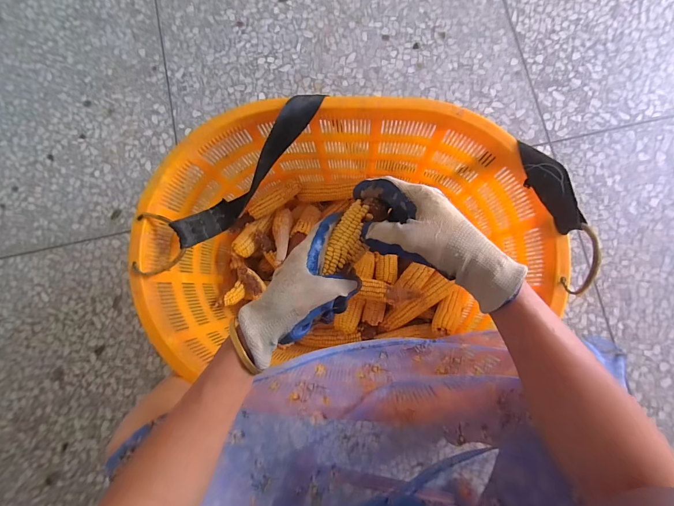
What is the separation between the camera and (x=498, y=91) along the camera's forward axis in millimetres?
844

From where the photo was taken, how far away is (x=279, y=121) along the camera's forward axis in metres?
0.508

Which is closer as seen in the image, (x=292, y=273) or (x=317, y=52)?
(x=292, y=273)

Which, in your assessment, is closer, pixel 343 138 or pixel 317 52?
pixel 343 138

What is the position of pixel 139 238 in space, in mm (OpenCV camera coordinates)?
(-311, -22, 516)

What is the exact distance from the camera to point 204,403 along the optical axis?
285 mm

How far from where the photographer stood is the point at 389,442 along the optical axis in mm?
751

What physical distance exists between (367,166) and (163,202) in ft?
1.281

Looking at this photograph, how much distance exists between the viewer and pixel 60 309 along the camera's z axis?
33.61 inches

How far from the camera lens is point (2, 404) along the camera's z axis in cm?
84.7

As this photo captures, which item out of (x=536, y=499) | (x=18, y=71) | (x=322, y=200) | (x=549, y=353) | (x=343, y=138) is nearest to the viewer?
(x=549, y=353)

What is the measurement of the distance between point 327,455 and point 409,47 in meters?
1.054

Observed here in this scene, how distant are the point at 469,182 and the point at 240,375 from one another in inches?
20.34

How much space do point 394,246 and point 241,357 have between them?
171 mm

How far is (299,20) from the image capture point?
91.4 centimetres

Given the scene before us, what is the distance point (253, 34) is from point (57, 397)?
109.0 centimetres

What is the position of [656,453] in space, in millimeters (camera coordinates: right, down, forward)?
(229, 144, 234)

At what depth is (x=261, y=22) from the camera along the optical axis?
0.923 m

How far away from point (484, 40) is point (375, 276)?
28.28 inches

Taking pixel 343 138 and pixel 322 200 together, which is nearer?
pixel 343 138

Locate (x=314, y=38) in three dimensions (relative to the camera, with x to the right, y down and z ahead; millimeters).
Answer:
(-63, -589, 901)

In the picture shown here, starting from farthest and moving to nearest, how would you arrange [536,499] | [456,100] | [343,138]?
1. [456,100]
2. [343,138]
3. [536,499]

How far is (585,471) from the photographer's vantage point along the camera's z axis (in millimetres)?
260
